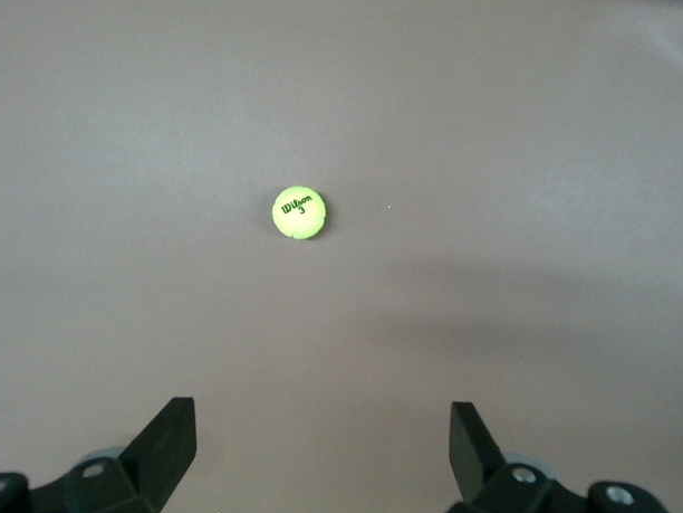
The ball near (x=299, y=212) appears at a camera distance of 22 inches.
Point (x=127, y=243) appears at a camera distance of 24 inches.
Point (x=571, y=70) appears at a camera distance of 23 inches.
Point (x=487, y=497) appears at a camera distance of 4 inches.
Point (x=296, y=469) appears at a camera distance of 26 inches.
Point (x=108, y=366) appears at a camera distance of 25 inches.
The camera's distance to point (x=333, y=134) comes out to 24 inches.
